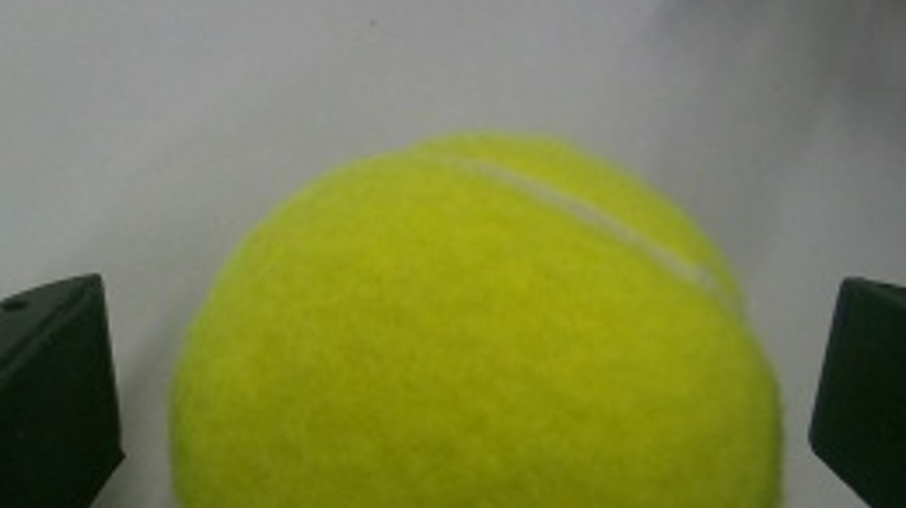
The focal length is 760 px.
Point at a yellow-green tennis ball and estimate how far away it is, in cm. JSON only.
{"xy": [480, 418], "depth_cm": 5.6}
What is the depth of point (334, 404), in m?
0.06
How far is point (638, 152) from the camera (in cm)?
15.0
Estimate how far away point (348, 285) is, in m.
0.06
